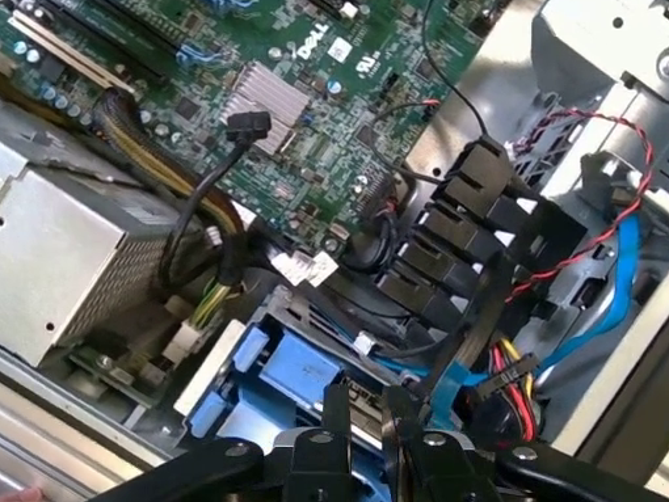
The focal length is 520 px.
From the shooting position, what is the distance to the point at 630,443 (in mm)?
203

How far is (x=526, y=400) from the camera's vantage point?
17.9 cm

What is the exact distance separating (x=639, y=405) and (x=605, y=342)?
2.7 centimetres

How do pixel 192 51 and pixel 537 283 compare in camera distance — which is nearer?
pixel 537 283

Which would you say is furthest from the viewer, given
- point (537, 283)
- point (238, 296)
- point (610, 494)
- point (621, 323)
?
point (238, 296)

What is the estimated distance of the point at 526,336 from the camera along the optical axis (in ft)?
0.88

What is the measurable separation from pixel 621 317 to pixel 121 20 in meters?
0.33

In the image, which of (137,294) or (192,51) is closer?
(137,294)

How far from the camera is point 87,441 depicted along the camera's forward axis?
0.36 meters

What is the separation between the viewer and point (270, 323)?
0.22 m

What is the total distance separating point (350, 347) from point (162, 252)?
0.352 ft

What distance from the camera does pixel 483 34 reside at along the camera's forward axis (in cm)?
34.4

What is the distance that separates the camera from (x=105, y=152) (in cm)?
34.3

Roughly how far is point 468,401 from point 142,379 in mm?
156

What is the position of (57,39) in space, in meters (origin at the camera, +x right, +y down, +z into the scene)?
(-0.172, -0.131, 0.317)

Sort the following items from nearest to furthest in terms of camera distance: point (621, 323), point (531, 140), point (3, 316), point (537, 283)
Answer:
point (3, 316) → point (621, 323) → point (537, 283) → point (531, 140)

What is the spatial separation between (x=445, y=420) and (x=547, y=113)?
10.24 inches

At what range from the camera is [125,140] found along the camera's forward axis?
25.3 cm

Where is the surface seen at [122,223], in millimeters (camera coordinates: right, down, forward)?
(-84, -11, 203)

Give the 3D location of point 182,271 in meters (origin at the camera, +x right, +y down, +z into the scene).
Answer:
(-0.095, 0.013, 0.324)

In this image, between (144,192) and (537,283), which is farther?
(144,192)

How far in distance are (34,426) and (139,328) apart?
0.17 metres

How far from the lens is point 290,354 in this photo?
209 millimetres
